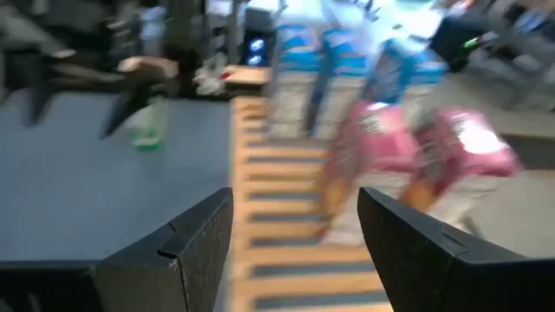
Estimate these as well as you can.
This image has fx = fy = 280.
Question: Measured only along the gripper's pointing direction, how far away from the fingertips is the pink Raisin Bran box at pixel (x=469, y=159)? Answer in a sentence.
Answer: Counting only the direction the gripper points, the pink Raisin Bran box at pixel (x=469, y=159) is ahead of the jaw tips by 3.6 inches.

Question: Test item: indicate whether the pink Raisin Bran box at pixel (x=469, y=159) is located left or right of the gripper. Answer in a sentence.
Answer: To bring the tool in line with the pink Raisin Bran box at pixel (x=469, y=159), nudge it right.

